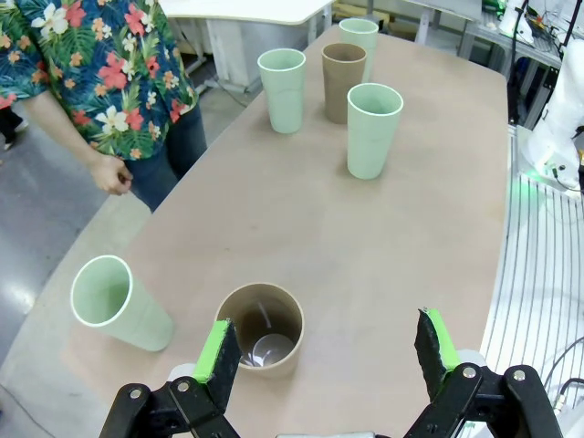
The range offset of the spot at pixel (415,283) beyond the brown cup seen at (265,327) is 0.078 meters.
The range offset of the spot at pixel (79,414) beyond the spot at pixel (405,293) is 0.622 meters.
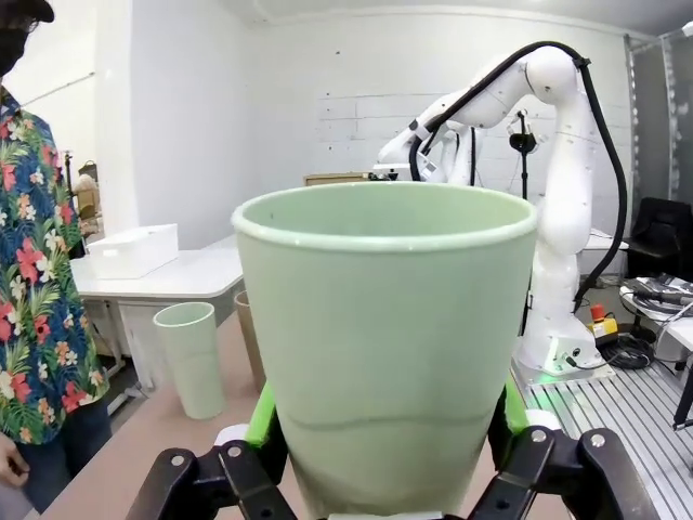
The range offset of the spot at pixel (172,159) beyond the slotted metal plate seen at (623,416) is 1.518 meters.
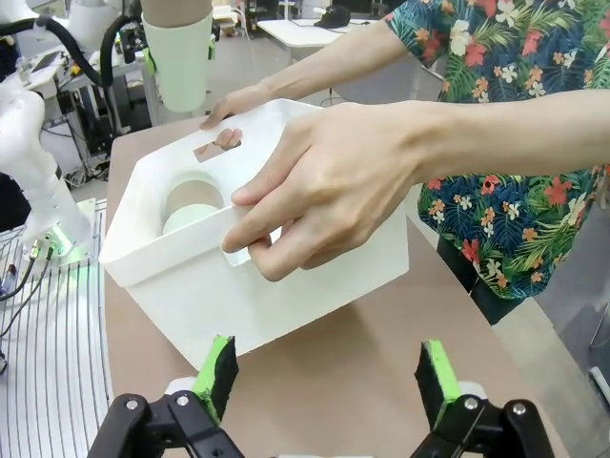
The range offset of the spot at pixel (457,58) beyond the spot at pixel (180,385) is 0.377 meters.
